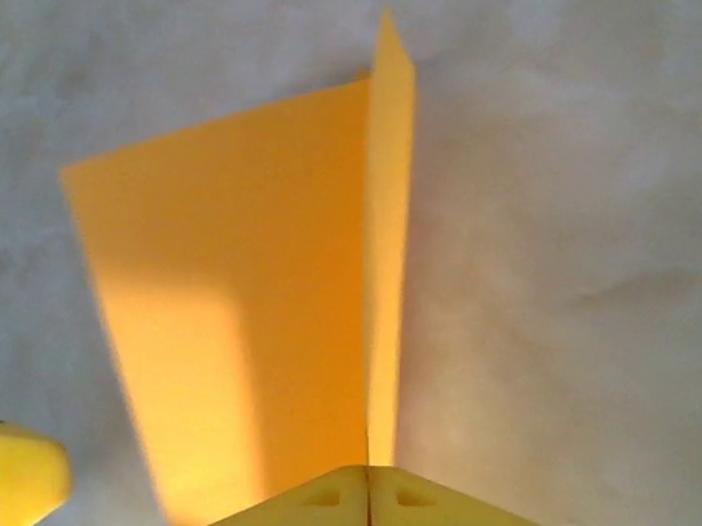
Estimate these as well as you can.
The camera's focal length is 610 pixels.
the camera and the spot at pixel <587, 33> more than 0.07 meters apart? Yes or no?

yes

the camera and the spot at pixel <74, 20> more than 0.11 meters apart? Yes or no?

yes

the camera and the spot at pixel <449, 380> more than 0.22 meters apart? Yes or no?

no

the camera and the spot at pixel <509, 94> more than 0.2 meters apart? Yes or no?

no

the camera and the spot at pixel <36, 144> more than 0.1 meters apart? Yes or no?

yes

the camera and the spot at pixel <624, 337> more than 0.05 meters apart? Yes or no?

yes

